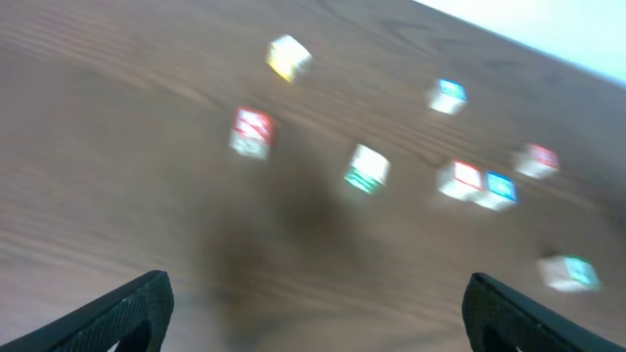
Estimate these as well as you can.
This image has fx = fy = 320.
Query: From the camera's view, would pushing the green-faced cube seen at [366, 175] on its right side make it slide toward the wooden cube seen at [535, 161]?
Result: no
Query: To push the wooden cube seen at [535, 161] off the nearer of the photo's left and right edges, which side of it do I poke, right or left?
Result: left
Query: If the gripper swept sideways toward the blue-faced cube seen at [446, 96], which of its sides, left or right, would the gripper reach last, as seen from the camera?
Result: right
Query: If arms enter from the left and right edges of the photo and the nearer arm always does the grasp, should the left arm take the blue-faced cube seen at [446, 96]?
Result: no
